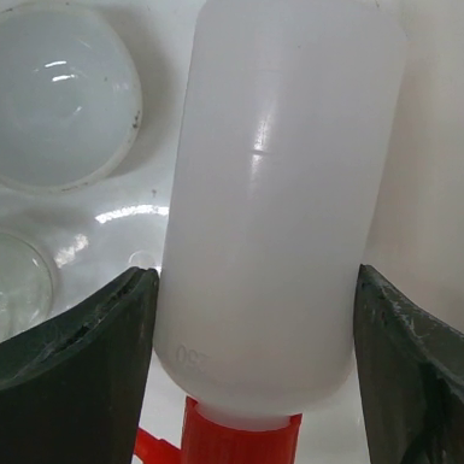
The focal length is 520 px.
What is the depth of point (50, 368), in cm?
7.7
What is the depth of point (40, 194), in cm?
19.3
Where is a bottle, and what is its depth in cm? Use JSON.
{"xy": [297, 71], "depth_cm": 12.3}
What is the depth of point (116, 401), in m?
0.11
